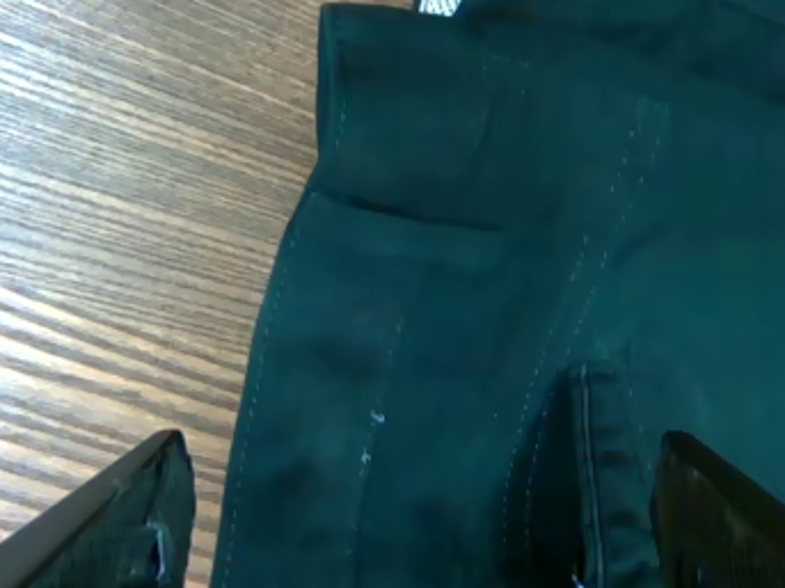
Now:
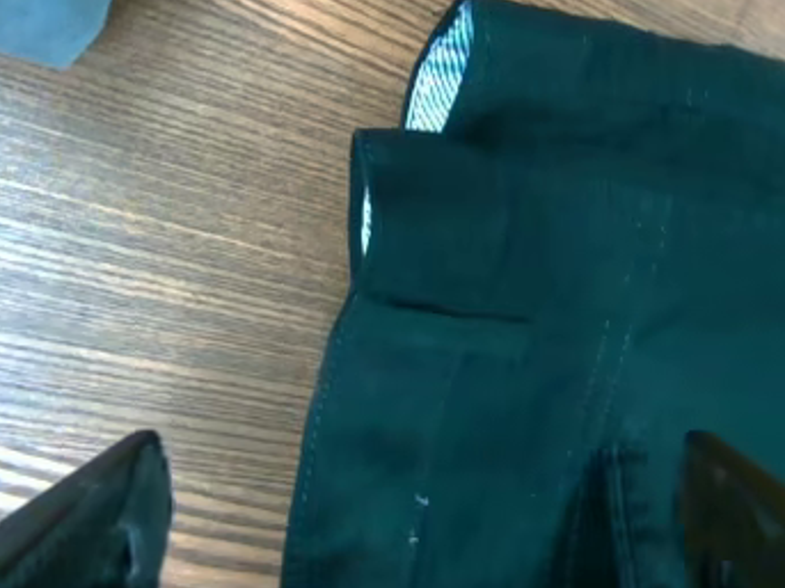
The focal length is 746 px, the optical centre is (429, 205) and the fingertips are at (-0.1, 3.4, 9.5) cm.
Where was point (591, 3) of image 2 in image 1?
out of view
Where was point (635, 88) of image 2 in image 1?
out of view
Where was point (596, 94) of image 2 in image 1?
out of view
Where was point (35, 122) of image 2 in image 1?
out of view
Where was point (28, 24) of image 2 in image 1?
out of view
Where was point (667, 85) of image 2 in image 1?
out of view
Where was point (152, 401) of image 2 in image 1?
[161, 256]
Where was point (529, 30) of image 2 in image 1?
out of view
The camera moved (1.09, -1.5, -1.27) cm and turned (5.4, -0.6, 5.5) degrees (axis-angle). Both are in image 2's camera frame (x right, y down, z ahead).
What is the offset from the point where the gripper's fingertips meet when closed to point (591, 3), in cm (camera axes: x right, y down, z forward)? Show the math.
Match in image 1: out of view, so can't triangulate
Depth by eye ≈ 22.3 cm
Right of the camera = (x − centre x) × depth ÷ focal length = (591 − 429) × 22.3 ÷ 746 = 4.8 cm
Down from the camera = (y − centre y) × depth ÷ focal length = (3 − 205) × 22.3 ÷ 746 = -6.0 cm
Offset = (right, down, depth) − fingertips = (4.8, -6.0, 22.3) − (-0.1, 3.4, 9.5) = (4.9, -9.4, 12.8) cm
Between the fingers? no
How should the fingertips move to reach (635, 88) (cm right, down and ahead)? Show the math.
Match in image 1: out of view, so can't triangulate
Depth by eye ≈ 21.5 cm
Right of the camera = (x − centre x) × depth ÷ focal length = (635 − 429) × 21.5 ÷ 746 = 5.9 cm
Down from the camera = (y − centre y) × depth ÷ focal length = (88 − 205) × 21.5 ÷ 746 = -3.4 cm
Offset = (right, down, depth) − fingertips = (5.9, -3.4, 21.5) − (-0.1, 3.4, 9.5) = (6.0, -6.8, 12.0) cm
Between the fingers? no
